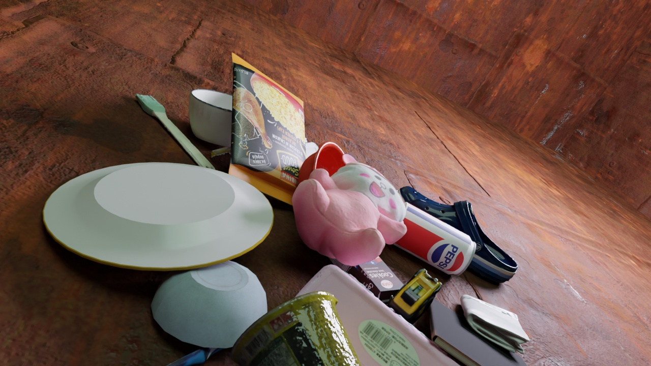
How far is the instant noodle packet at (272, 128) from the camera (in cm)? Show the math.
Edge pixels: (232, 53), (290, 203)
Actual size across the line of sight ≈ 24.6 cm
Apparent size = sqrt((290 - 232)^2 + (203 - 53)^2) = 161 px
Focal length ≈ 470 px
Depth = focal length * actual size / apparent size = 470 * 24.6 / 161 = 71.8 cm
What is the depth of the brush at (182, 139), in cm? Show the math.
Edge pixels: (139, 94), (213, 169)
Actual size across the line of sight ≈ 16.4 cm
Apparent size = sqrt((213 - 139)^2 + (169 - 94)^2) = 105 px
Depth = focal length * actual size / apparent size = 470 * 16.4 / 105 = 73.4 cm
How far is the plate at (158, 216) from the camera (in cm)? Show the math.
Edge pixels: (43, 216), (273, 216)
Actual size across the line of sight ≈ 24.5 cm
Apparent size = 273 - 43 = 230 px
Depth = focal length * actual size / apparent size = 470 * 24.5 / 230 = 50.1 cm
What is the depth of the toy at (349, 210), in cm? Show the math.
Edge pixels: (314, 169), (379, 254)
Actual size across the line of sight ≈ 14.2 cm
Apparent size = sqrt((379 - 314)^2 + (254 - 169)^2) = 107 px
Depth = focal length * actual size / apparent size = 470 * 14.2 / 107 = 62.4 cm
